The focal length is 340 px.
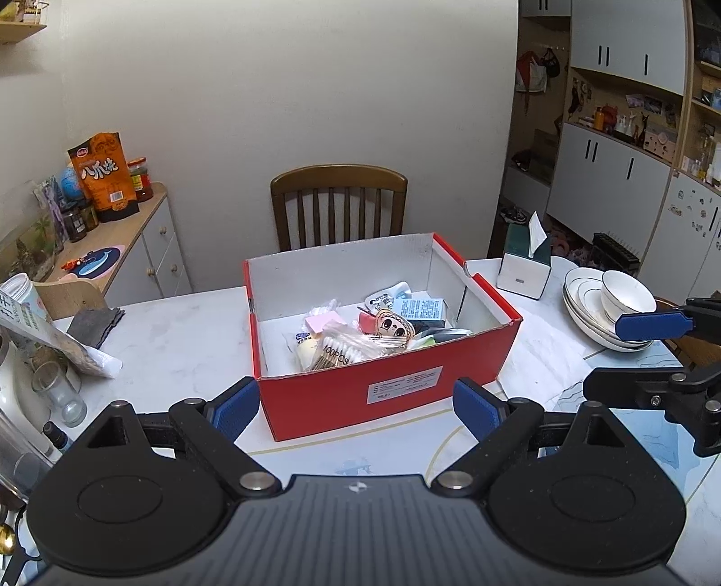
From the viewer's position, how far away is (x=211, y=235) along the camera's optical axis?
1.116 metres

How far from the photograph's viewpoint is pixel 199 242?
1.118 meters

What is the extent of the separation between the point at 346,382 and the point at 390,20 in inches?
43.62

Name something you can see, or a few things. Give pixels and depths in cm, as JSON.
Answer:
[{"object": "snack bag", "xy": [105, 174], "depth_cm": 69.8}, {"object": "wooden chair", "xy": [339, 176], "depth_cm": 107.5}, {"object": "white bowl", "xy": [627, 293], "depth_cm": 43.9}, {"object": "tissue box", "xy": [525, 266], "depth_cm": 52.0}]

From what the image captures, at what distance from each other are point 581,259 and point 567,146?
0.877m

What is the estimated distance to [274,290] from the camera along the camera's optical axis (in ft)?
1.529

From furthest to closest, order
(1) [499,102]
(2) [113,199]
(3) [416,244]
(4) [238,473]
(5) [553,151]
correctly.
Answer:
1. (5) [553,151]
2. (1) [499,102]
3. (2) [113,199]
4. (3) [416,244]
5. (4) [238,473]

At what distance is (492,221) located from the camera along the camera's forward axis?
1392 millimetres

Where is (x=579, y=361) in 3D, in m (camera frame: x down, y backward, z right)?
(0.092, -0.422, 0.335)

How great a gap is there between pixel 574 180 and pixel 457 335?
7.954 feet

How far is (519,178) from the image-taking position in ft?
8.665

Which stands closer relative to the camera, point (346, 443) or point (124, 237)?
point (346, 443)

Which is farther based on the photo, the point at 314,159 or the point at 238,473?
the point at 314,159

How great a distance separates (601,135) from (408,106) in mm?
1710

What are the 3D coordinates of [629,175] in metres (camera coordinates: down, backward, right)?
(-0.811, -1.529, 1.765)

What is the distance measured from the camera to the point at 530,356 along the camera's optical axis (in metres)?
0.432

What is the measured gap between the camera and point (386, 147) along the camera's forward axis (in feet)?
3.585

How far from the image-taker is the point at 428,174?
1191mm
